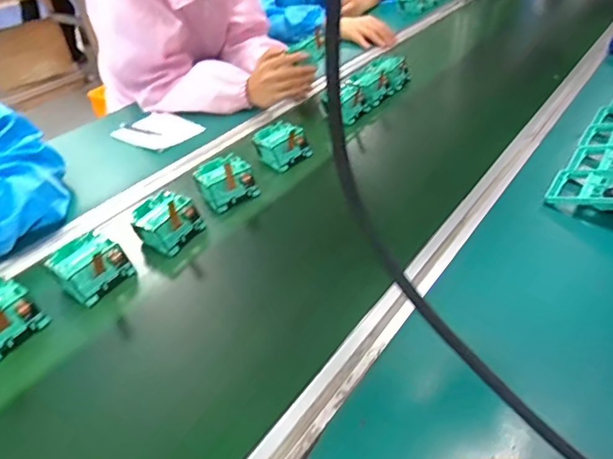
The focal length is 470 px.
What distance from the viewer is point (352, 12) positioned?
1.32 m

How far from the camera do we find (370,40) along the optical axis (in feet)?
3.75

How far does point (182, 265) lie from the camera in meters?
0.61

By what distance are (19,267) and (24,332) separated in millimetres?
157

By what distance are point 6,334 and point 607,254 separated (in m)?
0.90

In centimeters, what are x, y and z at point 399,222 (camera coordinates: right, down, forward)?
(17.0, -1.3, 85.3)

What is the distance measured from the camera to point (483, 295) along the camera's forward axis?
0.91 metres

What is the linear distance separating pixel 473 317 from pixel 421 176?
0.30 meters

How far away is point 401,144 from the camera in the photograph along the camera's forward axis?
89.8 centimetres

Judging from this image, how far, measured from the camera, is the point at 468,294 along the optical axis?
36.23 inches

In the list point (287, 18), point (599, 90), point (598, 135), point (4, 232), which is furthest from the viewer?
point (287, 18)

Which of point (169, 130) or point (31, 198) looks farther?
point (169, 130)

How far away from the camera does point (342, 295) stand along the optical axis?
838mm

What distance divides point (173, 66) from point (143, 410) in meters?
0.65

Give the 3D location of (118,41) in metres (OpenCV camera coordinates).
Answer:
(-0.356, -0.356, 0.890)

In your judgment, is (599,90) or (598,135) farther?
(599,90)

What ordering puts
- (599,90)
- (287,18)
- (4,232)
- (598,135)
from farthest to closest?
(287,18)
(599,90)
(598,135)
(4,232)

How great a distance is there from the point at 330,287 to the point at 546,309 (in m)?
0.42

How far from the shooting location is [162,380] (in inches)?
27.75

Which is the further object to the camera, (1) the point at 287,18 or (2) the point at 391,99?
(1) the point at 287,18

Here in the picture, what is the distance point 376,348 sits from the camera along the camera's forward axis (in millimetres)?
467

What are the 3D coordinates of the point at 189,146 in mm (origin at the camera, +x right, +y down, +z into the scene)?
(-223, -159, 896)

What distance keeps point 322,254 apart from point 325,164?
0.517 feet
